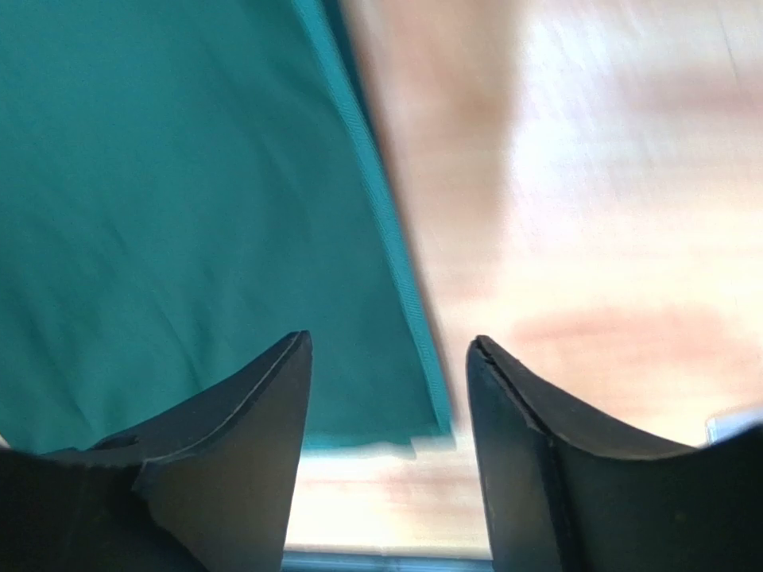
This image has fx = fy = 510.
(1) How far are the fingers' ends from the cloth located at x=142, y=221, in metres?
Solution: 0.133 m
